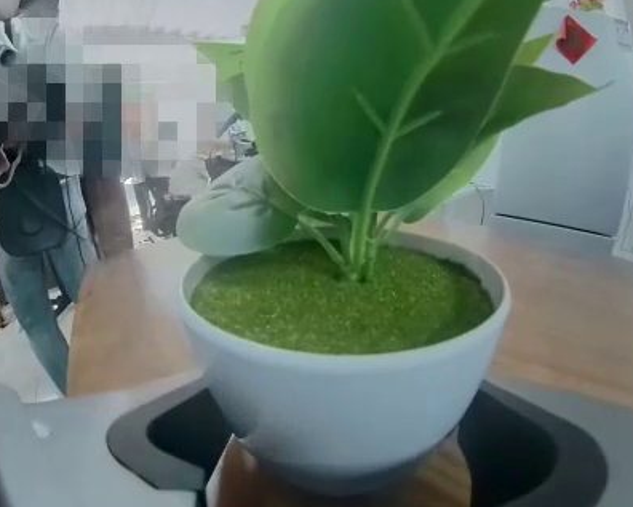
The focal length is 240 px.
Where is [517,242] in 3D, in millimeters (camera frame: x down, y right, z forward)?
(-22, 343, 332)

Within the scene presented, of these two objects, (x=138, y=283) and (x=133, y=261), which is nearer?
(x=138, y=283)

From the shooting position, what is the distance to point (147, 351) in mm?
158

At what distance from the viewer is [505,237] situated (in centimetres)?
36.0

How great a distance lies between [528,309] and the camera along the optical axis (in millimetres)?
165

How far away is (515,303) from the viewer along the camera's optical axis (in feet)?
0.579

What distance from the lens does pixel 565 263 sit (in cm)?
24.0

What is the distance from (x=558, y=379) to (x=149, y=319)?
317 millimetres

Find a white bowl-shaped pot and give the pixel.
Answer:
[342,367]

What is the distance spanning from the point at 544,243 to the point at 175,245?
659 millimetres

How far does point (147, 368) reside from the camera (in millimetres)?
141

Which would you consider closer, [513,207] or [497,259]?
[497,259]

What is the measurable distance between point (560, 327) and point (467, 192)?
3.027 ft

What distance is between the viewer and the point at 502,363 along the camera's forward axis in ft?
0.388

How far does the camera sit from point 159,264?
0.325 metres

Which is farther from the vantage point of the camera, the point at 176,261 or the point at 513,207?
the point at 513,207

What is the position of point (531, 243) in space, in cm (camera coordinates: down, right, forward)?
(-1.9, 36.7, 32.0)

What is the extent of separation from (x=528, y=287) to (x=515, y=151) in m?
0.811
